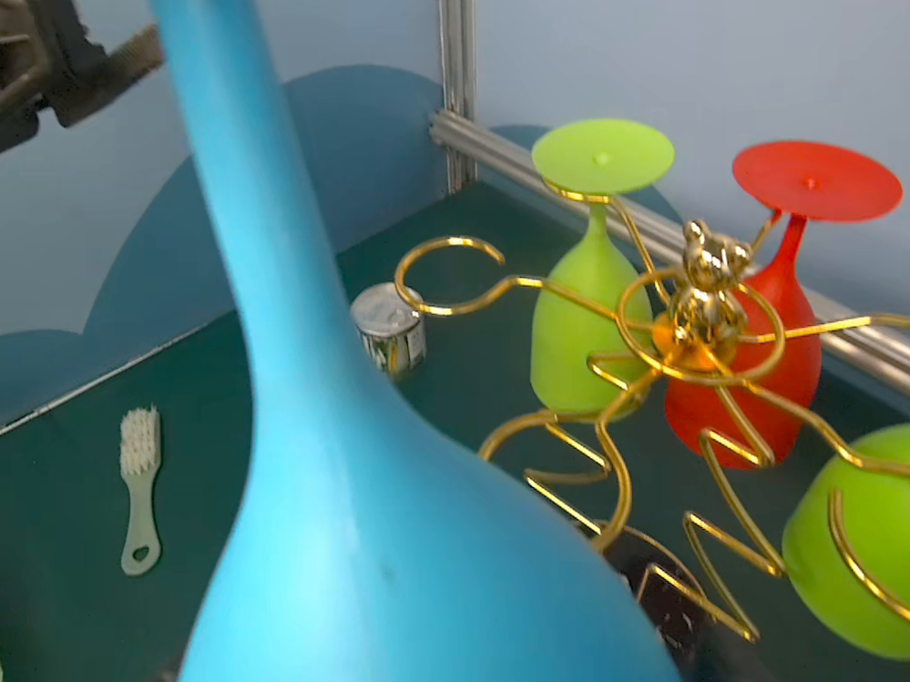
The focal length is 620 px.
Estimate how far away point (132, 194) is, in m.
0.672
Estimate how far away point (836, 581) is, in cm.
30.0
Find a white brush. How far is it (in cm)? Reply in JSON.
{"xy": [139, 428], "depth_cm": 60.5}
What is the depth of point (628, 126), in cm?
36.2
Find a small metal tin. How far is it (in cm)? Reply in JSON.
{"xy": [389, 325], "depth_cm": 62.3}
